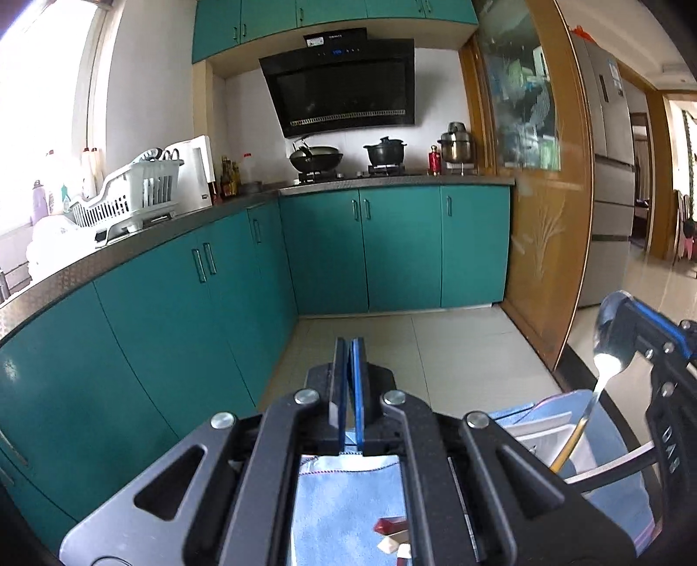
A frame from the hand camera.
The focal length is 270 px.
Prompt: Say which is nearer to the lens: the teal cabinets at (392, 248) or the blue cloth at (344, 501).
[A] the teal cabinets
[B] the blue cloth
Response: [B] the blue cloth

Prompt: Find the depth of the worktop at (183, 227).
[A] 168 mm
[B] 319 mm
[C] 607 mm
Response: [C] 607 mm

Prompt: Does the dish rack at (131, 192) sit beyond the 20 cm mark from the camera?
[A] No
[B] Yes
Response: [B] Yes

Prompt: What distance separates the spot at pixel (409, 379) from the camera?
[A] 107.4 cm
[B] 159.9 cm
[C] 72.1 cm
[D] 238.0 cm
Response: [A] 107.4 cm

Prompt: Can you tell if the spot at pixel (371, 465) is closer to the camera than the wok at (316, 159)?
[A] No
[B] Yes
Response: [B] Yes

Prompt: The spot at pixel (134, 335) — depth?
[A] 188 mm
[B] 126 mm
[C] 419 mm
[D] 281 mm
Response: [C] 419 mm

